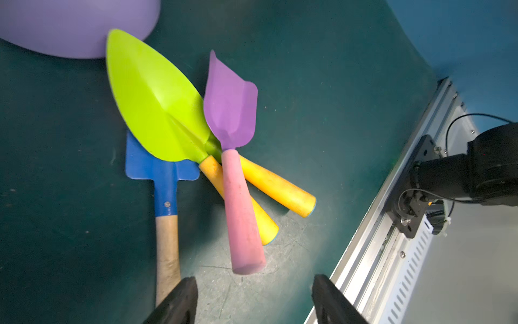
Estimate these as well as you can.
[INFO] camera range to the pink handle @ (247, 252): 12 cm
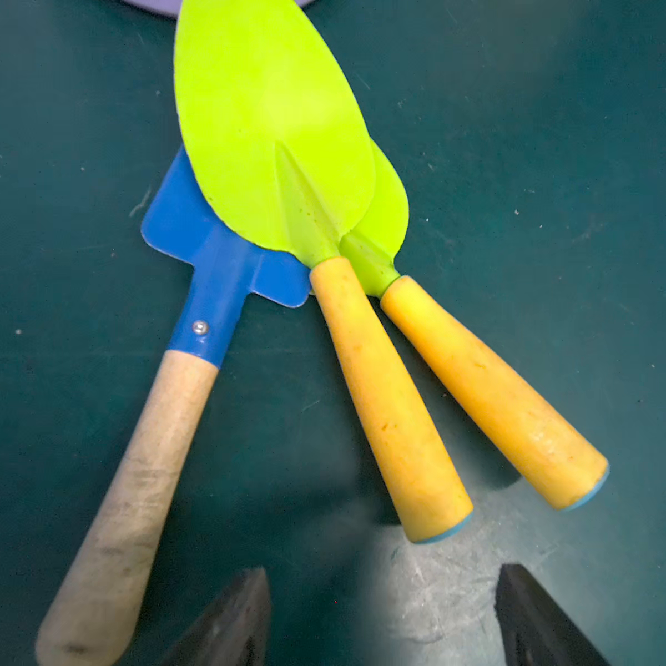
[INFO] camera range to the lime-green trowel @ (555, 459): 13 cm
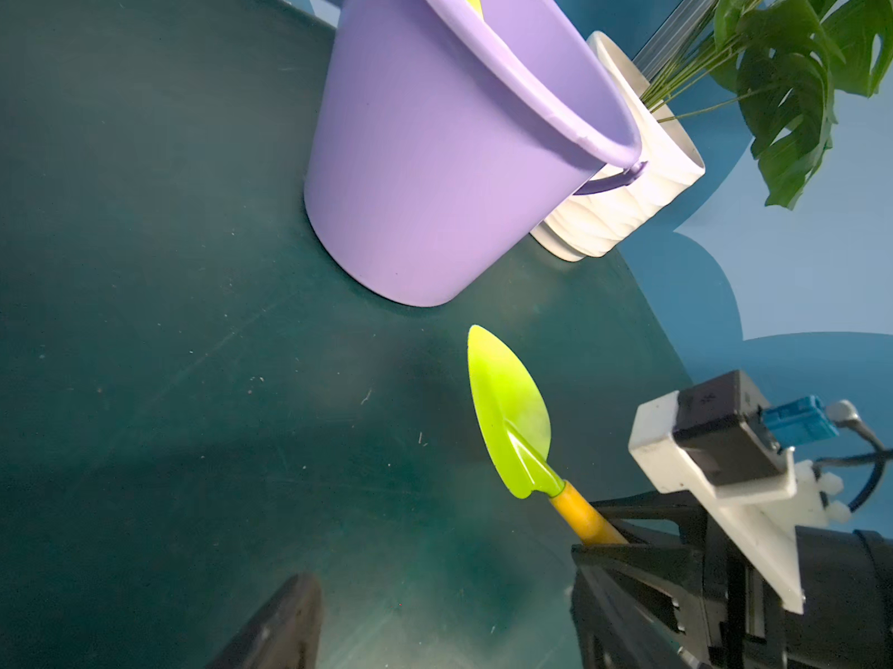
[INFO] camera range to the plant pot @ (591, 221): 45 cm
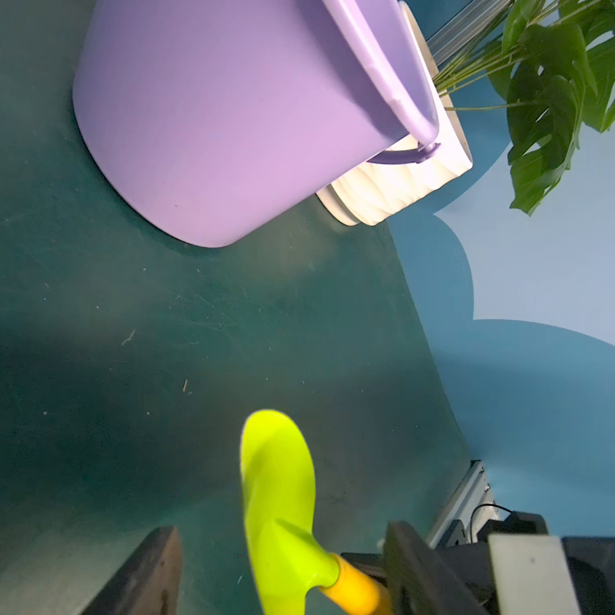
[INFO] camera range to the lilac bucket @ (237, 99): 16 cm
